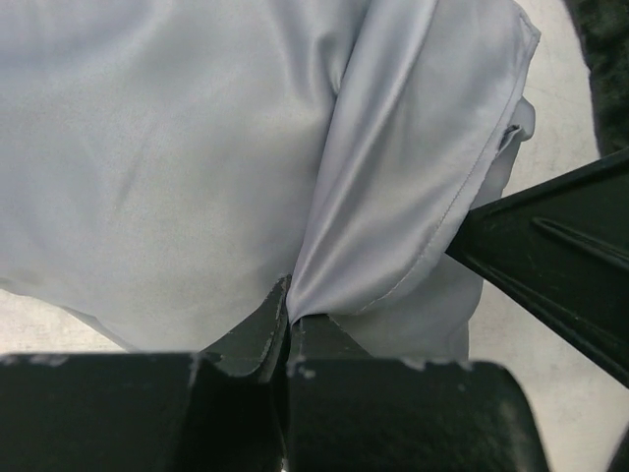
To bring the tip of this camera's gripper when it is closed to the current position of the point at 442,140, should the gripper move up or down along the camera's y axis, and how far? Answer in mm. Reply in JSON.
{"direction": "up", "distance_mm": 55}

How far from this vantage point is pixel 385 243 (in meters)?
0.13

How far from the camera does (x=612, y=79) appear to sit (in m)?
0.37

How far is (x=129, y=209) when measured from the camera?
0.539ft

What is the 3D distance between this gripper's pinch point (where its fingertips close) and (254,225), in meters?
0.04

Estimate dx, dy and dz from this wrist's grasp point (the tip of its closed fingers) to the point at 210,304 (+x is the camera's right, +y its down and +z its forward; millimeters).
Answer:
(-39, 10, 16)

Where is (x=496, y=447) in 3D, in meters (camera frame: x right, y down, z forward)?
(0.014, 0.016, 0.029)

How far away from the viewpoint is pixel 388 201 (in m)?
0.14

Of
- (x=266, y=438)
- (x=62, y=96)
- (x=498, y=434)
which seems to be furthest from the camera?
(x=62, y=96)

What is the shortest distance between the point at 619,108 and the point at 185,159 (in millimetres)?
404

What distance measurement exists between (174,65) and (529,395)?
347 mm

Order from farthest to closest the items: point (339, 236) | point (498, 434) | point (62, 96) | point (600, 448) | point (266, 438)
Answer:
point (600, 448), point (62, 96), point (339, 236), point (266, 438), point (498, 434)

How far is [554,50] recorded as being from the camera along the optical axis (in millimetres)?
388

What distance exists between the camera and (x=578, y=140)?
0.37 m

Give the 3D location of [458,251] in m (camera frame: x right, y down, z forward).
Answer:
(0.054, 0.004, 0.141)

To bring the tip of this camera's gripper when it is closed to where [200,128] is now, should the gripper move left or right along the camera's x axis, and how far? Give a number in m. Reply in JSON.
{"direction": "left", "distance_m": 0.044}

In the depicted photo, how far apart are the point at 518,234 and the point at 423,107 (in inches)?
2.23

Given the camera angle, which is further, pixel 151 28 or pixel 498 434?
pixel 151 28

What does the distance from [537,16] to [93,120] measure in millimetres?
438

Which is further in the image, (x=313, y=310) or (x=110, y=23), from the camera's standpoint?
(x=110, y=23)

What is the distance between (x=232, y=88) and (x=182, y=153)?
3.7 cm

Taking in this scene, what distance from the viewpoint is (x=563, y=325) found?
11.2cm

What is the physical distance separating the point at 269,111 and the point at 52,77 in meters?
0.10

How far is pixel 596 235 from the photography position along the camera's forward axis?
11.0 cm

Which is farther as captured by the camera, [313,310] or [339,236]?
[339,236]

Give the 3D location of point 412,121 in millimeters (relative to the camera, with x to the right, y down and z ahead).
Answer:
(37, -44, 142)

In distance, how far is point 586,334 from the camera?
0.357 feet
